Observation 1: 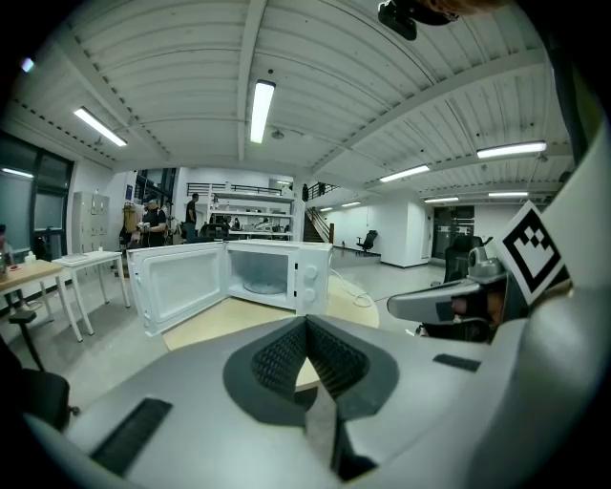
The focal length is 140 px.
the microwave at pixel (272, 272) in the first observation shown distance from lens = 0.81 m
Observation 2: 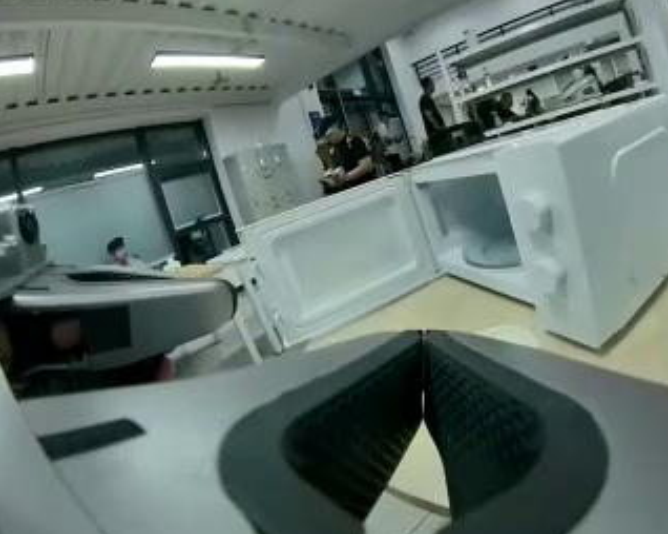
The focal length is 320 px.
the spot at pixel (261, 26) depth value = 2.71 m
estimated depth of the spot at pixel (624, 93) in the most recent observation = 1.68 m
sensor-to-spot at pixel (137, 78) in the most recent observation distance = 3.22 m
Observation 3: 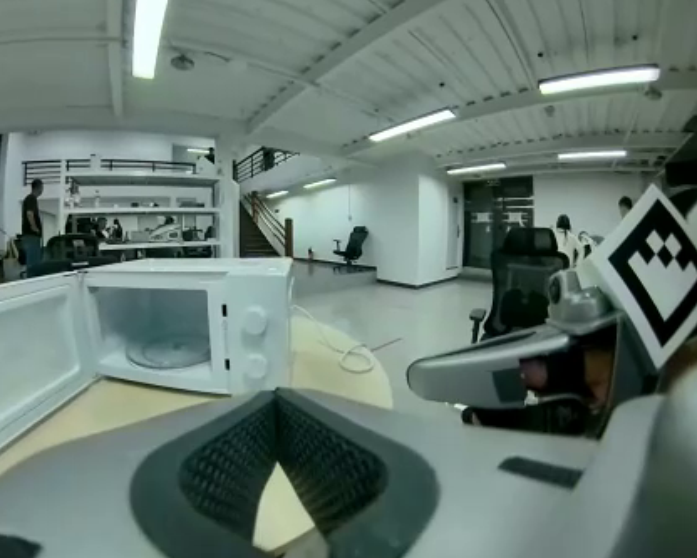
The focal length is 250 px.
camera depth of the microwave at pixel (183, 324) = 0.62 m
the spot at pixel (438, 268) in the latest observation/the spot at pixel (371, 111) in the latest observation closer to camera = The spot at pixel (371, 111) in the latest observation
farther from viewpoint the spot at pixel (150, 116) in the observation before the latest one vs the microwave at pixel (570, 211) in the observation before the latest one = The spot at pixel (150, 116) in the observation before the latest one
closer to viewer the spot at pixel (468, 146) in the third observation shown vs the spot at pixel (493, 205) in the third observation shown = The spot at pixel (468, 146) in the third observation shown
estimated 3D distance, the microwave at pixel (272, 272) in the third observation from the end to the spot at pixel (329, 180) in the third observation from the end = 3.99 m
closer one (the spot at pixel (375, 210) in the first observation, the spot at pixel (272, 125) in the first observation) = The spot at pixel (272, 125) in the first observation
